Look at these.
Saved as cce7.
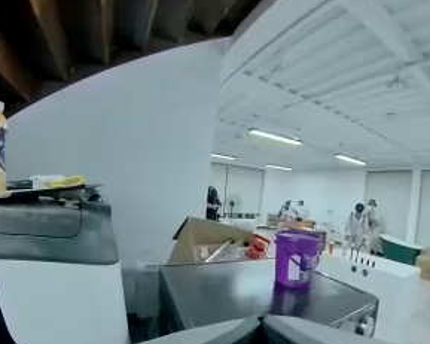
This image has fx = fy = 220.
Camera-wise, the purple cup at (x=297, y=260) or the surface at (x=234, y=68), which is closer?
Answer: The purple cup at (x=297, y=260) is closer to the camera.
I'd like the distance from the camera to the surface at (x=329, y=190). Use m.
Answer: The surface at (x=329, y=190) sits about 5.12 m away.
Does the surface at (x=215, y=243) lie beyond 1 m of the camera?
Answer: yes
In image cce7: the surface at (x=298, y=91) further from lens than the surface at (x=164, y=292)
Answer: yes
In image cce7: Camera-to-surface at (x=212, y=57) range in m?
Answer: 1.91 m from the camera.
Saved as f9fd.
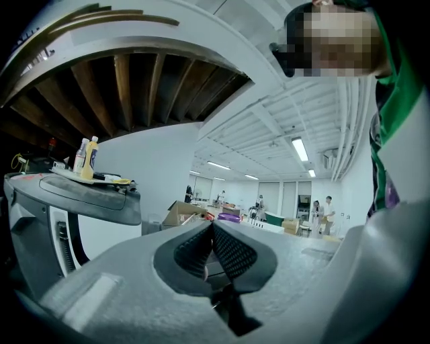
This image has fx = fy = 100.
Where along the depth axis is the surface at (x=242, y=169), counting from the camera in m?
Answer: The camera is 4.94 m from the surface at (x=242, y=169).
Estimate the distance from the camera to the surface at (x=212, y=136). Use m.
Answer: It's 2.71 m away.
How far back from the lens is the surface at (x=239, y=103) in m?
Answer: About 1.24 m.
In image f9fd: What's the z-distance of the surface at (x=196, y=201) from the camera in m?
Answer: That's 5.32 m.
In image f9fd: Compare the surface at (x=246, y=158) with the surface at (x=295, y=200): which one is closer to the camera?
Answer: That would be the surface at (x=246, y=158).
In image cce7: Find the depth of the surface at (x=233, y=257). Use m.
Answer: The camera is 1.29 m from the surface at (x=233, y=257).
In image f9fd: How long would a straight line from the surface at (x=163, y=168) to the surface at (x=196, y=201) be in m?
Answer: Roughly 4.13 m in a straight line.
